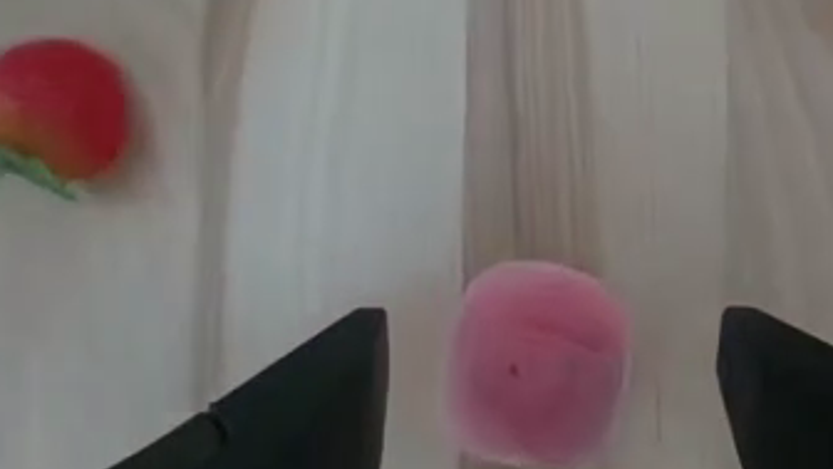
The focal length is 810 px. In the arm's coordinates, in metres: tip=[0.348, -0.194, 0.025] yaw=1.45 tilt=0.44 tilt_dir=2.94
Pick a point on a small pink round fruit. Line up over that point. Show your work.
Small pink round fruit: at (539, 373)
Spot straight below the gripper: (555, 345)
Gap right in the picture ~ -0.002 m
Gap up in the picture ~ -0.004 m
Picture right, in the arm's axes = (cos(yaw), sin(yaw)) = (cos(1.45), sin(1.45)) = (0.121, 0.993)
Picture up, in the arm's axes = (-sin(yaw), cos(yaw)) = (-0.993, 0.121)
Move = gap right * picture right + gap up * picture up = -0.002 * (0.121, 0.993) + (-0.004) * (-0.993, 0.121) = (0.004, -0.002) m
New position = tip + move = (0.348, -0.194) + (0.004, -0.002) = (0.352, -0.196) m
Distance to move = sqrt(0.004**2 + (-0.002)**2) = 0.004 m
Already lined up (within 0.02 m)? 0.004 < 0.02, so yes
